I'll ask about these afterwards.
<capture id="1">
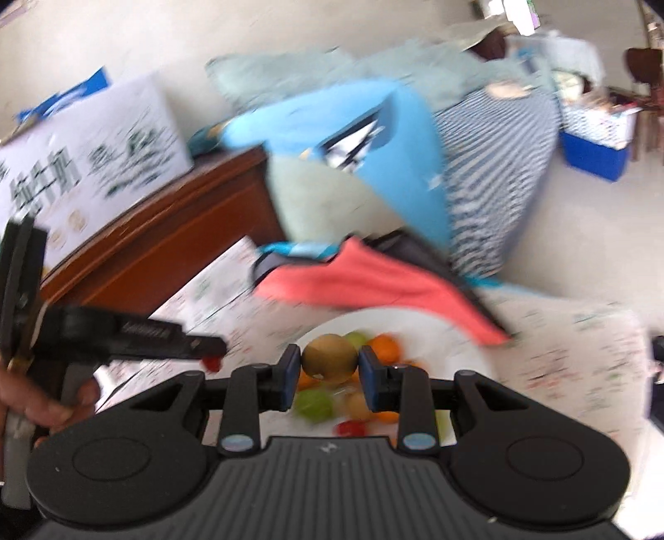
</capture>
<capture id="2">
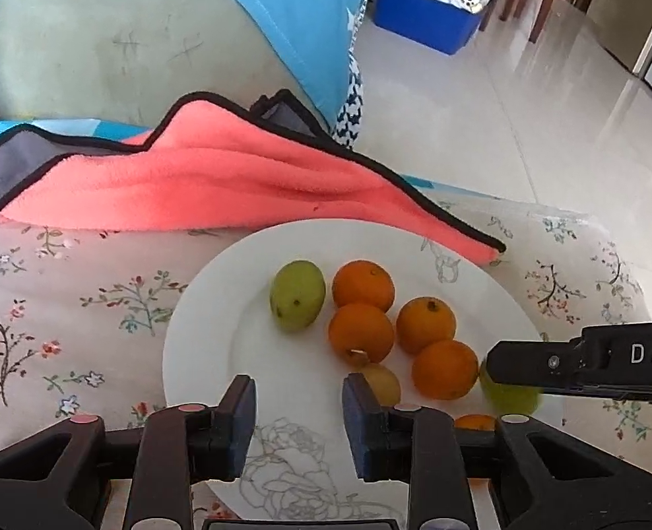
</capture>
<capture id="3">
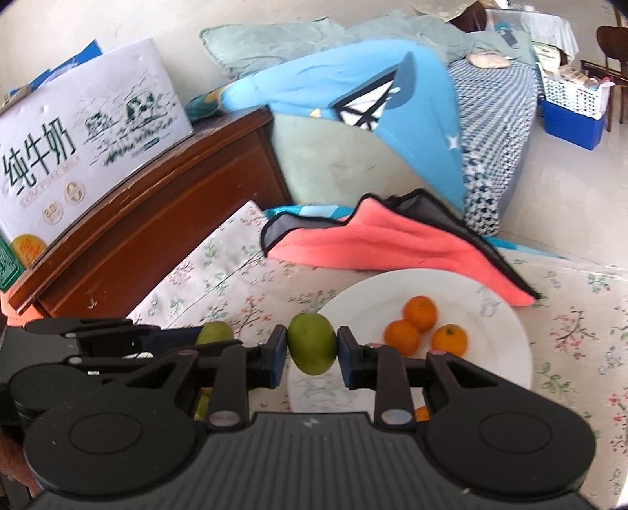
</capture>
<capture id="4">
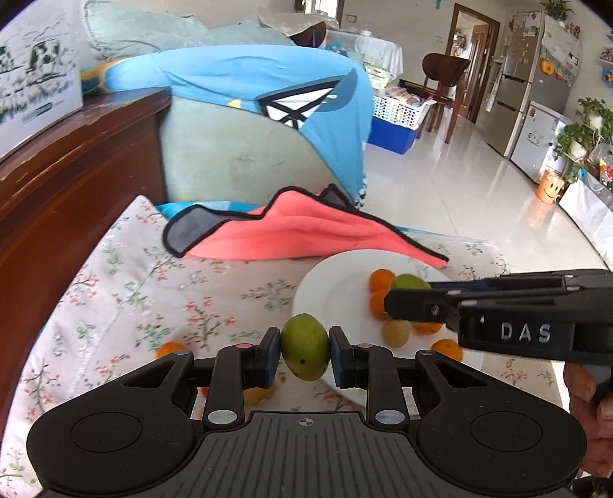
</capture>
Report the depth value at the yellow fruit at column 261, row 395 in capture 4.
Relative to the camera, the yellow fruit at column 261, row 395 in capture 4 sits at a depth of 0.196 meters.
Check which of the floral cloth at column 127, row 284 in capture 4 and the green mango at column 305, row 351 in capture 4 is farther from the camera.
Given the floral cloth at column 127, row 284 in capture 4 and the green mango at column 305, row 351 in capture 4, the farther one from the lens is the floral cloth.
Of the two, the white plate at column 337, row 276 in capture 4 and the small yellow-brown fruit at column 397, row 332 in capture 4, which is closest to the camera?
Of the white plate at column 337, row 276 in capture 4 and the small yellow-brown fruit at column 397, row 332 in capture 4, the shallower in depth is the small yellow-brown fruit.
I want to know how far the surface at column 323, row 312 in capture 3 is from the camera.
The surface at column 323, row 312 in capture 3 sits 0.281 meters from the camera.
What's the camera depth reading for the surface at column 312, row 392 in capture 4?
Seen from the camera, the surface at column 312, row 392 in capture 4 lies at a depth of 0.217 meters.
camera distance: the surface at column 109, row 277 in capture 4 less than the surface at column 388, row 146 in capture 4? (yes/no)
yes
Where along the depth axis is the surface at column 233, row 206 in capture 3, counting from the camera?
Measured from the camera, the surface at column 233, row 206 in capture 3 is 0.455 meters away.
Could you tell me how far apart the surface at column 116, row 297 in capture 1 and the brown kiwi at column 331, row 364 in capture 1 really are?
distance from the surface at column 116, row 297 in capture 1 to the brown kiwi at column 331, row 364 in capture 1 is roughly 0.391 meters
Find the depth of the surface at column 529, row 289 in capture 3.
Looking through the camera, the surface at column 529, row 289 in capture 3 is about 0.212 meters away.
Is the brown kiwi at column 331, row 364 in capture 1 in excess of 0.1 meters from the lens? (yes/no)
yes
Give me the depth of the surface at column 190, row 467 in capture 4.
The range from the camera to the surface at column 190, row 467 in capture 4 is 0.042 meters.
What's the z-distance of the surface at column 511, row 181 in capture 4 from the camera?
Relative to the camera, the surface at column 511, row 181 in capture 4 sits at a depth of 1.784 meters.
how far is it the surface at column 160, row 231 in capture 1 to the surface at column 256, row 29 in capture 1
From the surface at column 160, row 231 in capture 1 to the surface at column 256, row 29 in capture 1 it is 0.798 meters.
